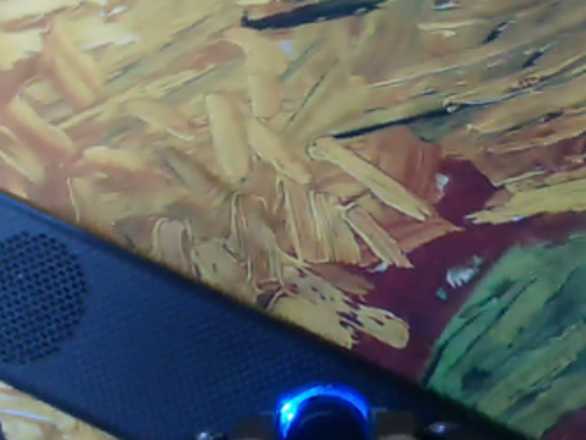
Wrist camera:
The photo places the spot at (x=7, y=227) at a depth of 28 centimeters.
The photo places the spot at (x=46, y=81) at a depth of 34 centimeters.
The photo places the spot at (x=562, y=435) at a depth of 31 centimeters.
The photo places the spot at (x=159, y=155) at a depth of 33 centimeters.
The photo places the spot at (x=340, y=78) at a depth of 33 centimeters.
